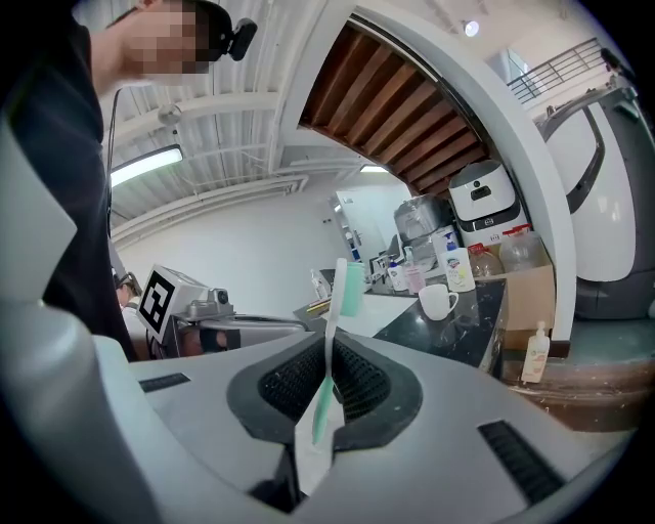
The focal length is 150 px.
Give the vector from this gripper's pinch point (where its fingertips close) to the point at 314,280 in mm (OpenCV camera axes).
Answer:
(-92, 112, 945)

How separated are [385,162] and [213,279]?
3108 mm

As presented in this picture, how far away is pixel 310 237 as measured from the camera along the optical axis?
2.84m

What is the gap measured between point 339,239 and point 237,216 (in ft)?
6.33

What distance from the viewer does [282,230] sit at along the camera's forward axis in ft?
8.68

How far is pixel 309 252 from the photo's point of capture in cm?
278.3

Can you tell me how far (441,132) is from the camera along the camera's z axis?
50.28 inches

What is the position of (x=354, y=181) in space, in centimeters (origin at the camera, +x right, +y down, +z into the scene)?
(62.5, -184.9, 353.1)

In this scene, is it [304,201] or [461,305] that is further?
[304,201]

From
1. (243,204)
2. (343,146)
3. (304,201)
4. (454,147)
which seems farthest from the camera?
(304,201)

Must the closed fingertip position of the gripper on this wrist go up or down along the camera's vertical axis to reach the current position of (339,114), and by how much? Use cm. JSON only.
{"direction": "up", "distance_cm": 170.3}

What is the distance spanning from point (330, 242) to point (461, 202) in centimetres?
225.8

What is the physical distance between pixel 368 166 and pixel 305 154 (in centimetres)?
138.3

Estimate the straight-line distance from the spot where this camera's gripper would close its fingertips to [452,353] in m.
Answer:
0.31

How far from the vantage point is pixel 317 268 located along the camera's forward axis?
278.8 centimetres

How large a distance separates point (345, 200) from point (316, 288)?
2569mm

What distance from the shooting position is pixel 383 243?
11.209 ft

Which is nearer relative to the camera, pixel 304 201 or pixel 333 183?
pixel 304 201

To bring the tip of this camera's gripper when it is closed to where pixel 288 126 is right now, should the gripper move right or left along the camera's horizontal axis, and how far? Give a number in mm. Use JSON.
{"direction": "left", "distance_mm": 457}

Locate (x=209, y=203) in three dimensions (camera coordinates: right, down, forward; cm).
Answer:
(-181.0, -81.6, 191.8)

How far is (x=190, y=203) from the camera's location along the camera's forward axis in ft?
5.69

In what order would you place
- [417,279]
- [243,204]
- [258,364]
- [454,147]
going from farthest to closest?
[243,204], [454,147], [417,279], [258,364]

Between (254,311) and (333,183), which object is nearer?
(254,311)

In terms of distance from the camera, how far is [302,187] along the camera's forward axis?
8.981 feet

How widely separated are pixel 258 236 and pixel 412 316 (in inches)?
100.10

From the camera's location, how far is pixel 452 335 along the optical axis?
0.27 m

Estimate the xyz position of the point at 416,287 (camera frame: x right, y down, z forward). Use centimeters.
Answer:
(35.2, 12.2, 57.1)
